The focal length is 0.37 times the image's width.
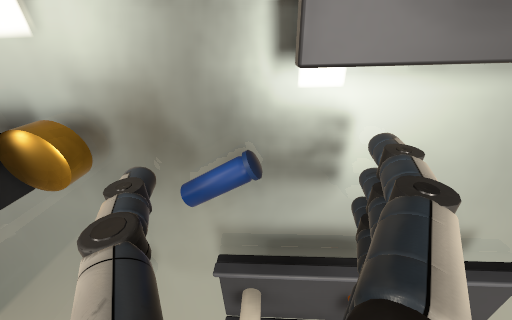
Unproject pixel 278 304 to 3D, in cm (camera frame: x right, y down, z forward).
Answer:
(2.3, 14.5, 20.7)

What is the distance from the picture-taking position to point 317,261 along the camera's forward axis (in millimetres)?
179

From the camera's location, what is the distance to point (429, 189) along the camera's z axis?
0.220 feet

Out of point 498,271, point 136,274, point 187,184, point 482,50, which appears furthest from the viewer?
point 498,271

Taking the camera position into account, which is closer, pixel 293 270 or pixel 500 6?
pixel 500 6

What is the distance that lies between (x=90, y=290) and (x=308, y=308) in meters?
0.210

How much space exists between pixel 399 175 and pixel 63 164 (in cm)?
18.0

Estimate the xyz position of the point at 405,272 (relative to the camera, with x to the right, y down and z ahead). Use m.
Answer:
(0.031, 0.023, 0.042)

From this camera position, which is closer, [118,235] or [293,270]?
[118,235]

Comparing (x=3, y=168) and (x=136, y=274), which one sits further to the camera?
(x=3, y=168)

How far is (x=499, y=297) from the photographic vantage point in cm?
18.2

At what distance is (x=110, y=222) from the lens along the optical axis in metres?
0.086

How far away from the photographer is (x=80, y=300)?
0.060 metres

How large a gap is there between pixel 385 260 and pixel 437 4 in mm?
105

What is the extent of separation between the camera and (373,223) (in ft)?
0.308

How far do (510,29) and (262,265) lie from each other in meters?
0.197

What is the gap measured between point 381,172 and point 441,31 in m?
0.065

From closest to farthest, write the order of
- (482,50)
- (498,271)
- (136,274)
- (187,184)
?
(136,274) < (482,50) < (187,184) < (498,271)

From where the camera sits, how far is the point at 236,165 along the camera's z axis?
0.125m

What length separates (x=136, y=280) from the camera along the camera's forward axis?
0.066 m

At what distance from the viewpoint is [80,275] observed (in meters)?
0.069

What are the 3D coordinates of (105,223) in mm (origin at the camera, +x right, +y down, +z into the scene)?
(-62, 26, 85)

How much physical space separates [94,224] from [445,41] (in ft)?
0.557
